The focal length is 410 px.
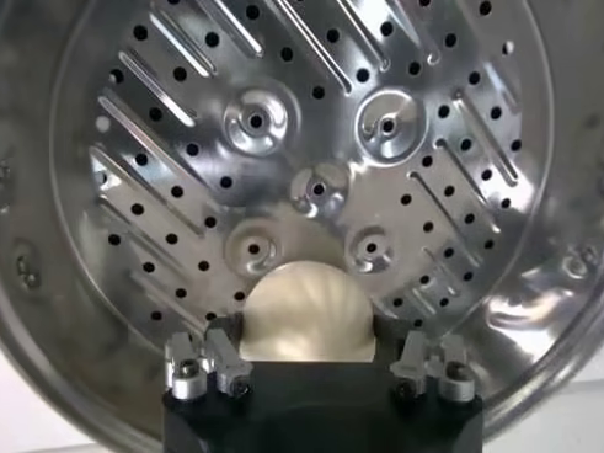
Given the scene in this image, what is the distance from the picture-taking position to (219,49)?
7.79 inches

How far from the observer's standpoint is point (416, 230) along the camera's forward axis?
0.822 ft

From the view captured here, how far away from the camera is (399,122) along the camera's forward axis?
224 mm

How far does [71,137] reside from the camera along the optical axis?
0.20 metres

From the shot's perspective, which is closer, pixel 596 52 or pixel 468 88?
pixel 596 52

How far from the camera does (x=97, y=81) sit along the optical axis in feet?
0.64

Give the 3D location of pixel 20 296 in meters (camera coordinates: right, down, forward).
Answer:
(-0.121, 0.030, 0.169)

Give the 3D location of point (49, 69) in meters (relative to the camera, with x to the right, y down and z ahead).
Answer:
(-0.114, -0.071, 0.180)

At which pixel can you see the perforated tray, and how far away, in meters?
(310,136), 0.221 meters

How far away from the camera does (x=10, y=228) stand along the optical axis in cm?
16.9

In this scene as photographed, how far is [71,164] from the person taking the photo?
0.20 m

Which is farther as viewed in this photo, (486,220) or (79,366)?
(486,220)

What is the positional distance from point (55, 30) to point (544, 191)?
271 mm

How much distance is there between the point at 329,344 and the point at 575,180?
0.539ft

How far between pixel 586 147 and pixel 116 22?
0.806 feet

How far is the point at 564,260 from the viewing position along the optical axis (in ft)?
0.76

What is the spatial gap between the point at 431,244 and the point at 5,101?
22.8 cm
